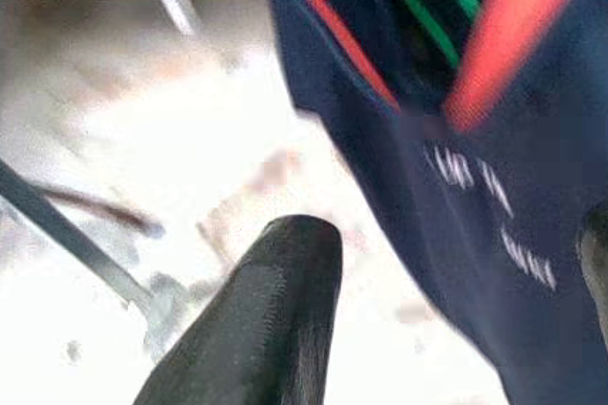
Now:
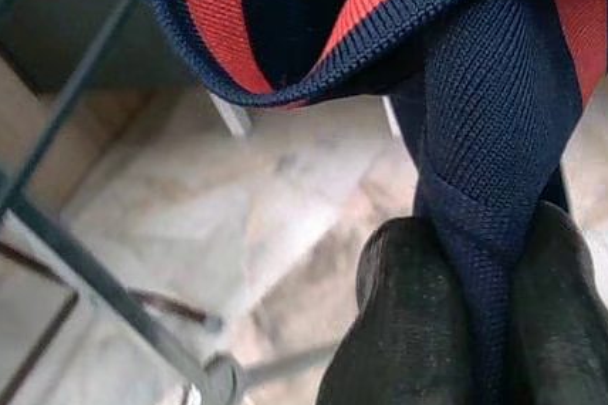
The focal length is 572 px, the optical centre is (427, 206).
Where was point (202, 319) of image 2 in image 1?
[144, 225]
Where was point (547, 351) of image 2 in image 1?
on the gripper
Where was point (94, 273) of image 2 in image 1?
[30, 205]
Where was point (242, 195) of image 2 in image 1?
[186, 96]
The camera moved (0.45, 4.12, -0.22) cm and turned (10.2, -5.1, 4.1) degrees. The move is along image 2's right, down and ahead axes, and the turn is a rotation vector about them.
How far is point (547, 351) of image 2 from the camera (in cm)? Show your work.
Same point in image 1: it moves with the camera, so can't triangulate
Depth ≈ 6.0 cm
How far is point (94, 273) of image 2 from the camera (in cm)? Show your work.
Same point in image 1: (30, 205)
Lens distortion: small
With the camera's turn undone = (30, 205) rotated by (-10.2, 5.1, -4.1) degrees = (99, 331)
Shift in y = 331 - 273 = 58 px
Pixels from centre = 331 - 206 = 125 px
Depth = (focal length * move down - pixels from centre * move ahead) / shift = (572 * 4.12 - 125 * (-0.22)) / 58 = (2356.64 - (-27.5)) / 58 = 2384.14 / 58 = 41.1 cm
